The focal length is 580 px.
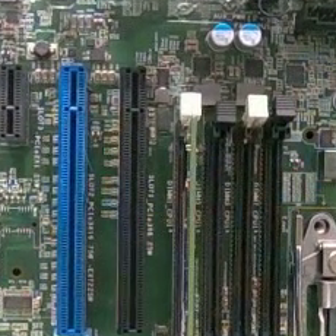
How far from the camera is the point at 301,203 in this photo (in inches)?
8.15

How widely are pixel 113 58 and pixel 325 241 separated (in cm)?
9.9

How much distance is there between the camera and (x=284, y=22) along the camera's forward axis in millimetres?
211

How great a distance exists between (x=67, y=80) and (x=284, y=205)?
8.7cm

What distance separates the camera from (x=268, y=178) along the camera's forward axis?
204 millimetres

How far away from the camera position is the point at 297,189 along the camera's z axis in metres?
0.207

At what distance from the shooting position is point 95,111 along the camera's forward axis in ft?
0.668

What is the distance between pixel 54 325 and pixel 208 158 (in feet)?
0.260

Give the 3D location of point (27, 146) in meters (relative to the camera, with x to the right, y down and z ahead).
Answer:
(-0.049, -0.007, 0.201)

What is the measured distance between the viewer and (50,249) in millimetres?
199

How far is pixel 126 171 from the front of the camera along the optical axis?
20.0 centimetres

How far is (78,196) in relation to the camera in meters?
0.195

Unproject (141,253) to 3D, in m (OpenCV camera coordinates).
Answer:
(-0.009, 0.030, 0.200)
